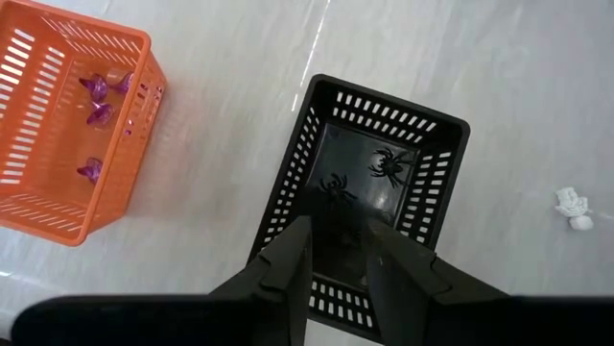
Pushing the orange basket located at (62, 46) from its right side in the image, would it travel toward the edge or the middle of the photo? The edge.
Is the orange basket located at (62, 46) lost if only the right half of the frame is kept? Yes.
